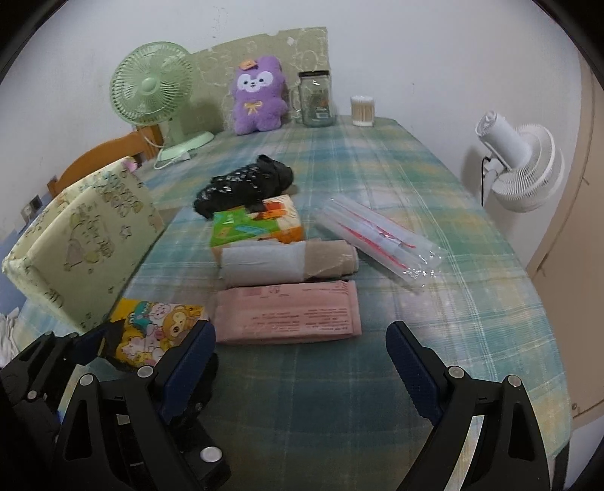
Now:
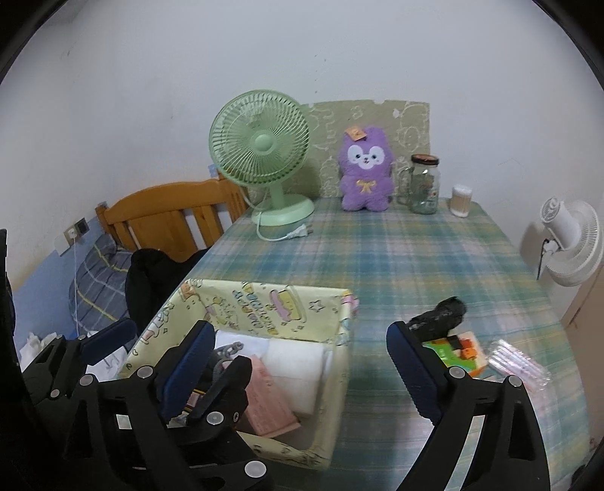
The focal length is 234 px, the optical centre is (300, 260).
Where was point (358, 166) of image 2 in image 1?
[245, 91]
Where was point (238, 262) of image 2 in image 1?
hidden
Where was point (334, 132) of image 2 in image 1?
[231, 68]
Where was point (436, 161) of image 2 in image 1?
[325, 72]
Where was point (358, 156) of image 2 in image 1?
[245, 82]
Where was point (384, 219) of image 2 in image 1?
[268, 134]
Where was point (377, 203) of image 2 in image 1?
[266, 122]
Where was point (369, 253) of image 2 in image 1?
[232, 158]
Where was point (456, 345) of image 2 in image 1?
[257, 208]
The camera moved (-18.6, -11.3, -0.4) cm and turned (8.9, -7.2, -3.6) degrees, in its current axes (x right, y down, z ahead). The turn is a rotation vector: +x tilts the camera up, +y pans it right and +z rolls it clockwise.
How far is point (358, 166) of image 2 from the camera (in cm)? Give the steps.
In image 1: (245, 91)
Lens distortion: too large to triangulate
Depth by eye ≈ 51.1 cm
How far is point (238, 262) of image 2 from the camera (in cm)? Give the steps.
In image 1: hidden, so can't triangulate
Depth by eye ≈ 45.5 cm
